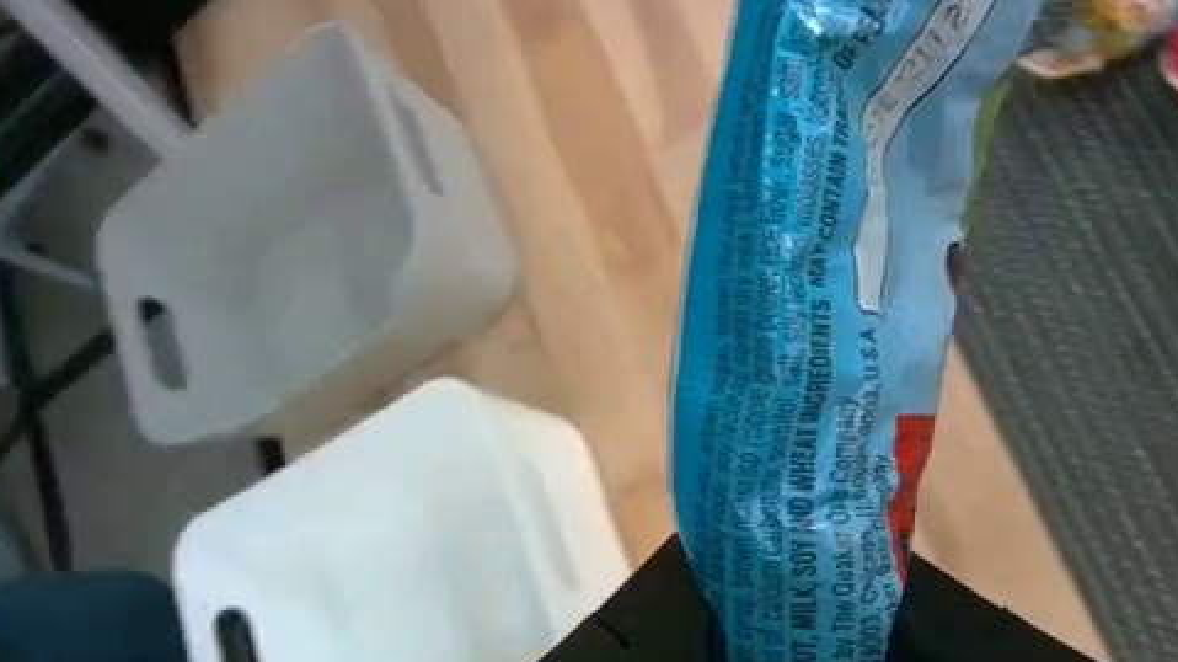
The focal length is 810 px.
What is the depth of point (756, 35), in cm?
7.1
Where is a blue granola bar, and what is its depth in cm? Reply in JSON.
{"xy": [820, 328], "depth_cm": 7.3}
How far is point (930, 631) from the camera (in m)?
0.071
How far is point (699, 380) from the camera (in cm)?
7.7
